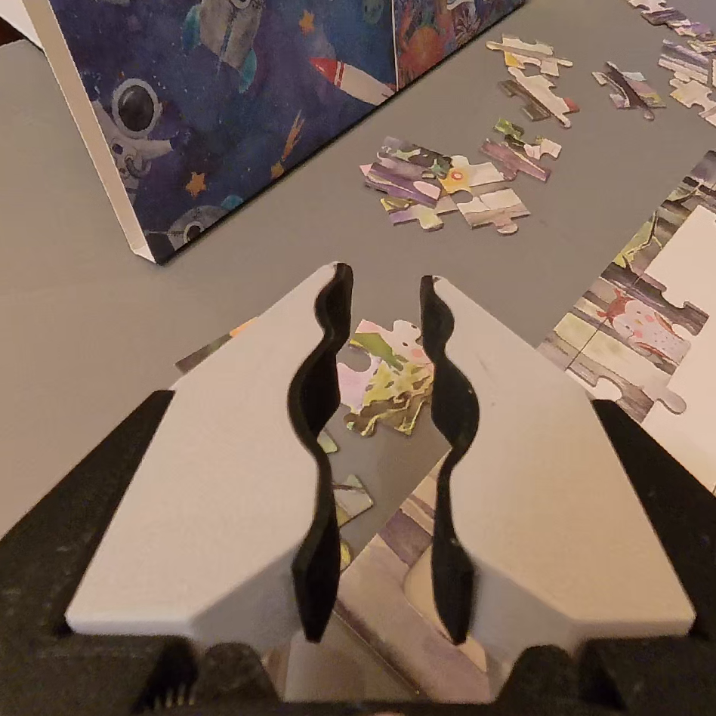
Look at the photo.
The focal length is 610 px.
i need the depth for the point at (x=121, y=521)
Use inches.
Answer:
Approx. 3.0 in.
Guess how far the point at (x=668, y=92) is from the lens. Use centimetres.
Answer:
Approx. 33.3 cm.
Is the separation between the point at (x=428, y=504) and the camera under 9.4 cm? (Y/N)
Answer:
N.
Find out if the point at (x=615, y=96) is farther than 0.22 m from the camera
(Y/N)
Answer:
Y.
